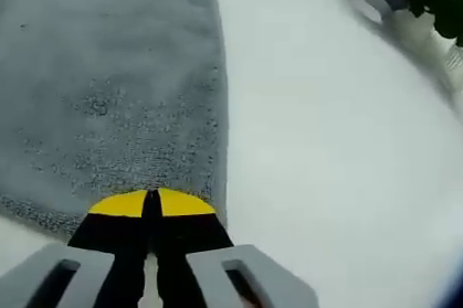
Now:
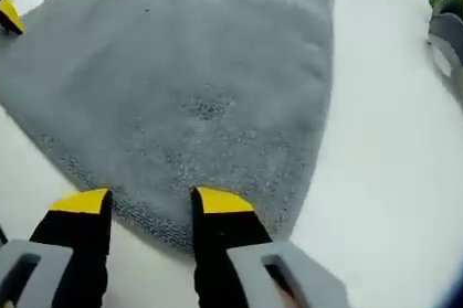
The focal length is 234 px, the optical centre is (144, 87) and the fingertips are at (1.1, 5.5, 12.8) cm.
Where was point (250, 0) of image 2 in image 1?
out of view
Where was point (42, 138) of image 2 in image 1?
out of view
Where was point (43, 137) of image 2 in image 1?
out of view
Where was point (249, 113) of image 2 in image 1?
[143, 94]
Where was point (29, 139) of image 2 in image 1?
out of view
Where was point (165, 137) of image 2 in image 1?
[68, 144]
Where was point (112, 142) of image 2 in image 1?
[21, 164]
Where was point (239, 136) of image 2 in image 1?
[139, 120]
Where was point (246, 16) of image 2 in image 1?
out of view
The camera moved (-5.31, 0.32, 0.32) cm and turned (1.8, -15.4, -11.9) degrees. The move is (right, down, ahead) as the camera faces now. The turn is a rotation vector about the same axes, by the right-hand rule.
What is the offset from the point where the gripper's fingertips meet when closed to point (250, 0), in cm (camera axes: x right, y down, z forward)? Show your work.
In image 1: out of view, so can't triangulate
Depth by eye ≈ 22.3 cm
Right of the camera ≈ 11.4 cm
Down from the camera ≈ -9.4 cm
Offset = (right, down, depth) - fingertips = (11.4, -9.4, 22.3) - (1.1, 5.5, 12.8) = (10.3, -14.9, 9.5) cm
Would the fingertips close on that exact spot? no
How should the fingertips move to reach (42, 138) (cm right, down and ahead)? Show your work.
In image 1: out of view, so can't triangulate
Depth by eye ≈ 16.4 cm
Right of the camera ≈ -7.8 cm
Down from the camera ≈ 4.0 cm
Offset = (right, down, depth) - fingertips = (-7.8, 4.0, 16.4) - (1.1, 5.5, 12.8) = (-8.9, -1.5, 3.6) cm
Would the fingertips close on that exact spot? no
